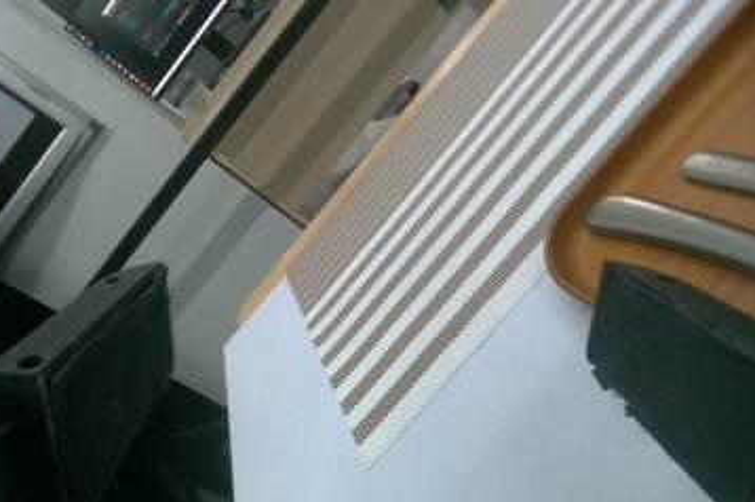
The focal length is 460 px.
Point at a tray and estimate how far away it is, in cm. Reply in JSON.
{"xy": [711, 114], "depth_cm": 17.9}
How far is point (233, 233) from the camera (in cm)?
141.6
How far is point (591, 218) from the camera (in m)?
0.188
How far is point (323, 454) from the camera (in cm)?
24.2
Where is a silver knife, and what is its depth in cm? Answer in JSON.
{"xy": [650, 220], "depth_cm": 16.6}
